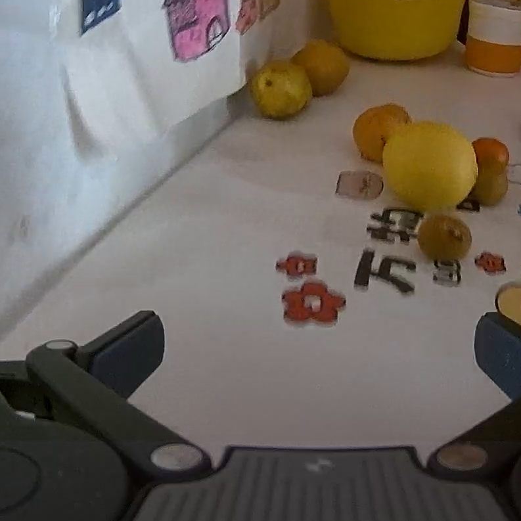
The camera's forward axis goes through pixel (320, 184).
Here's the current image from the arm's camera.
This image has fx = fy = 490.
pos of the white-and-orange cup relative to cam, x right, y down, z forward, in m (0.225, -0.194, 0.565)
